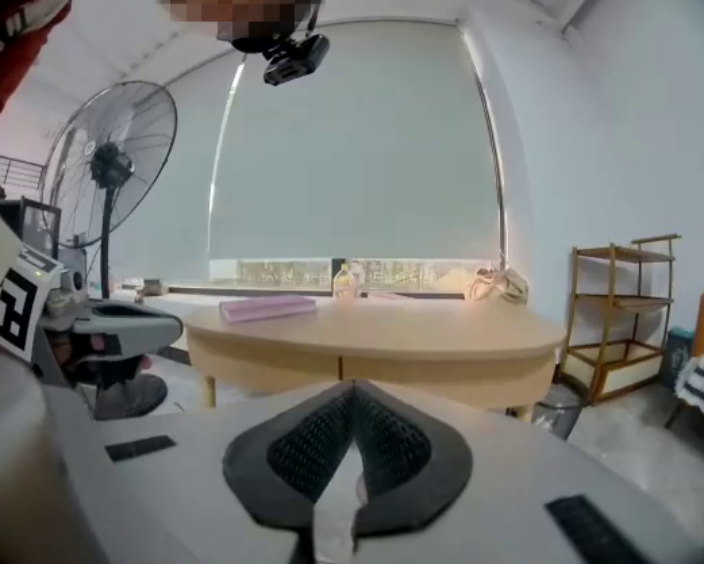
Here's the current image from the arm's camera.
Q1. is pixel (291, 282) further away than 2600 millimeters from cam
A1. no

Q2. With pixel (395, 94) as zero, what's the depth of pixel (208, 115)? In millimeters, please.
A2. approx. 149 millimeters

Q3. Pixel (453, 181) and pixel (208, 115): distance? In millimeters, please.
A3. approx. 1802 millimeters

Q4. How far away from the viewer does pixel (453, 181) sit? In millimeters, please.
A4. approx. 956 millimeters

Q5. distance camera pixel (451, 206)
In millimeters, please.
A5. approx. 968 millimeters

